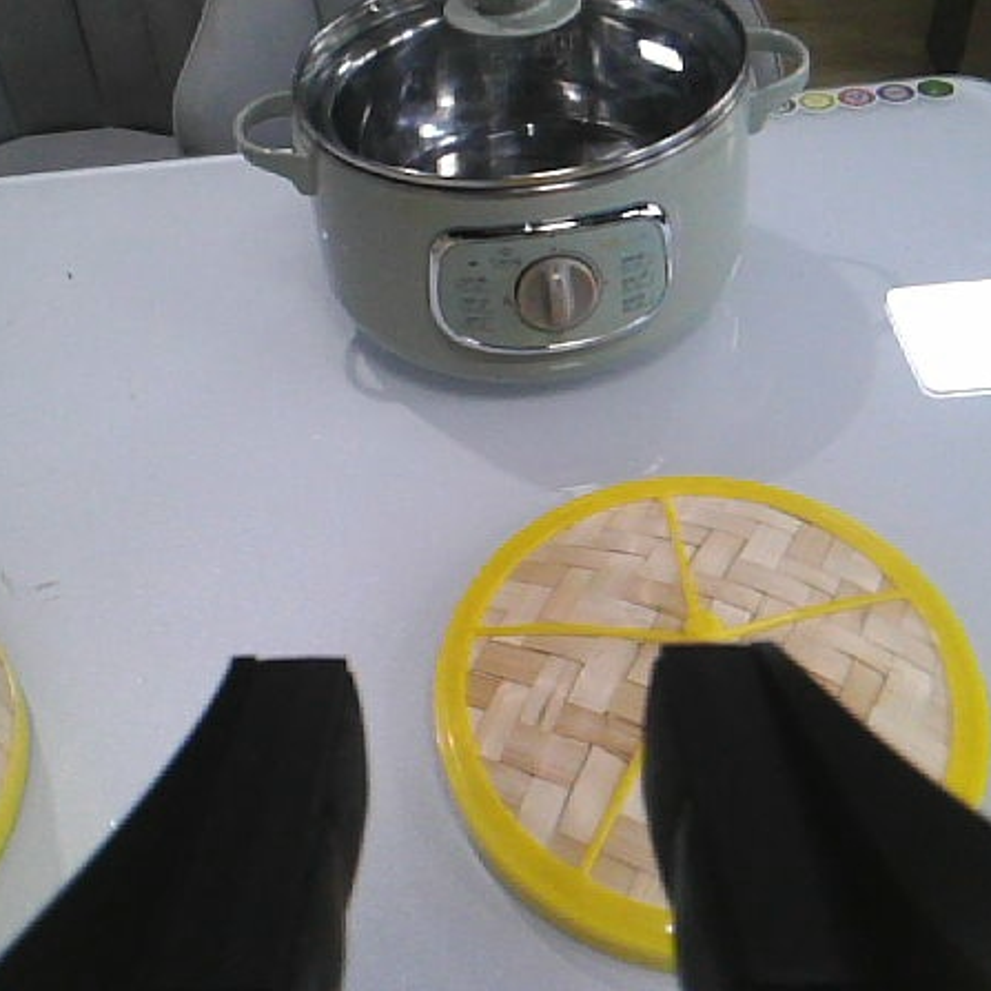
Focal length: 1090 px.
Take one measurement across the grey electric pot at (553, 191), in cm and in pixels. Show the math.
Real size ~ 25.3 cm
Edges: (295, 76), (739, 243)
Apparent size = sqrt((739 - 295)**2 + (243 - 76)**2) = 474 px
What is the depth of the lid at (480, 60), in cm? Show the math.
Real size ~ 23.5 cm
Edges: (300, 60), (743, 60)
Apparent size = 743 - 300 = 443 px
Depth = focal length * real size / apparent size = 1090 * 23.5 / 443 = 57.8 cm
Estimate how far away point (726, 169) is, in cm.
55.1
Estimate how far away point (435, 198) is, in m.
0.509
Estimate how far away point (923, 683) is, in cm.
43.4
